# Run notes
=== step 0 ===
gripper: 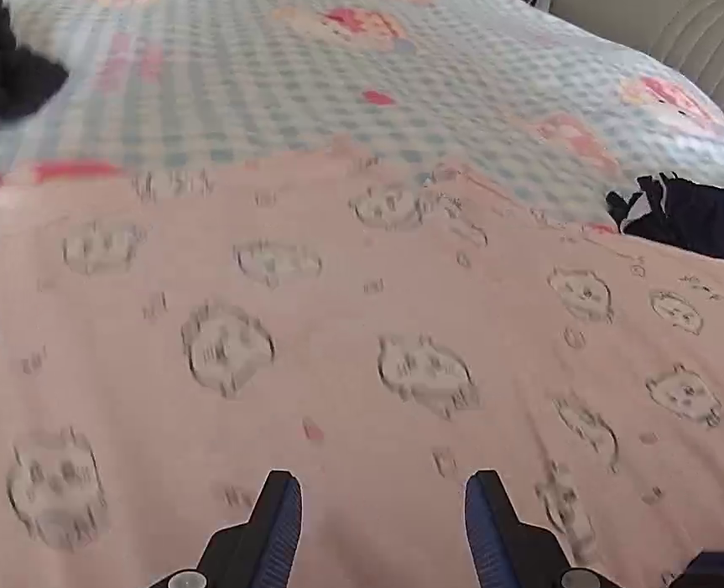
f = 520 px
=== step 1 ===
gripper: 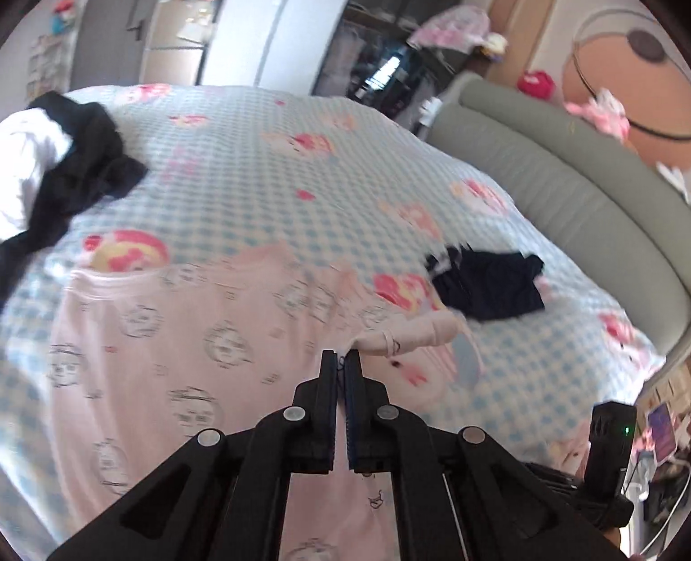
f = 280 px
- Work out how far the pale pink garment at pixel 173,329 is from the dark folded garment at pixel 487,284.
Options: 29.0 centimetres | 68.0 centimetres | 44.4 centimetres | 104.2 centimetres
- 44.4 centimetres
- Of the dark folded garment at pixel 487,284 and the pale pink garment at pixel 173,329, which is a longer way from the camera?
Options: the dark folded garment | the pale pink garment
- the dark folded garment
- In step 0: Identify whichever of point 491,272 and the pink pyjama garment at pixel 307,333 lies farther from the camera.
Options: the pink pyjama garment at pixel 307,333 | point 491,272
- point 491,272
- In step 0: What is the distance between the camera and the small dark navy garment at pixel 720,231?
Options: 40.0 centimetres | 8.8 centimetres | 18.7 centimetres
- 40.0 centimetres
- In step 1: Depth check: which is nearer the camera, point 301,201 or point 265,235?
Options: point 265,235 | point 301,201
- point 265,235
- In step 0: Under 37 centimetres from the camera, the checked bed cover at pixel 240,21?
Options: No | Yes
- No
